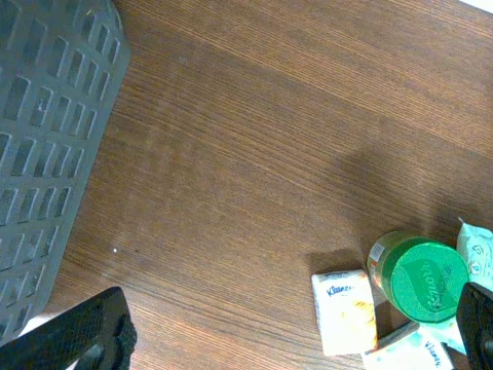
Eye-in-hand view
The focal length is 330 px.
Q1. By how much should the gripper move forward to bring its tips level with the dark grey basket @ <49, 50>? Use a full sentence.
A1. The approach depth from the fingertips to the dark grey basket @ <49, 50> is about 17.3 cm.

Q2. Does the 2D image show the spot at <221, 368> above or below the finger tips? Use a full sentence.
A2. In the 2D image, the spot at <221, 368> is below the finger tips.

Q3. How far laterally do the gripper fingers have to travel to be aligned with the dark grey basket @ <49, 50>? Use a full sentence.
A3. The side-to-side move that centers the gripper on the dark grey basket @ <49, 50> is 16.9 cm to the left.

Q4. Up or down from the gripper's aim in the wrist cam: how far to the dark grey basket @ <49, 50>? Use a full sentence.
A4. In the tool frame, the up-or-down offset from the tool line to the dark grey basket @ <49, 50> is 5.6 cm up.

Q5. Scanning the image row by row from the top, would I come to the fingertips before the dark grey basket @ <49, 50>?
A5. No.

